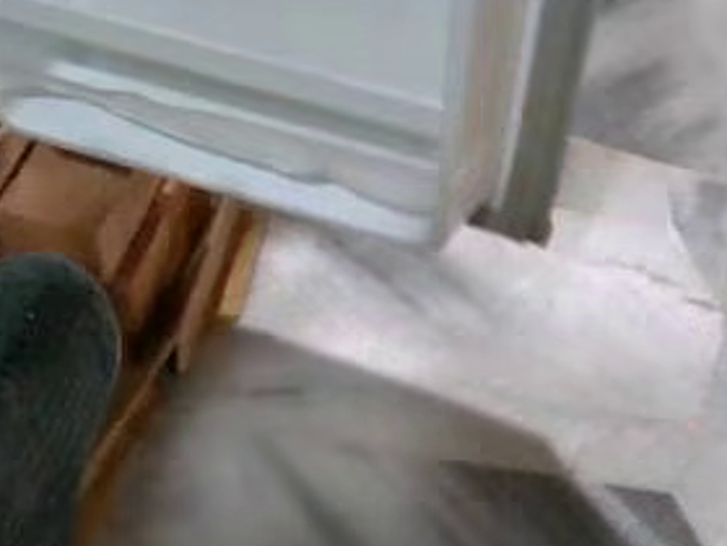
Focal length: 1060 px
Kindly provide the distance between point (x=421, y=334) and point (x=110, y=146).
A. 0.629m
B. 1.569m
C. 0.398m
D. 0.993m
C
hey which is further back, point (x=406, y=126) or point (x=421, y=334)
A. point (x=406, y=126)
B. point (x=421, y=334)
B
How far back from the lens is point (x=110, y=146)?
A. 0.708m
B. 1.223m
A
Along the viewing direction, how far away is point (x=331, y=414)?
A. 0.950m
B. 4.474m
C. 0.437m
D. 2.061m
A
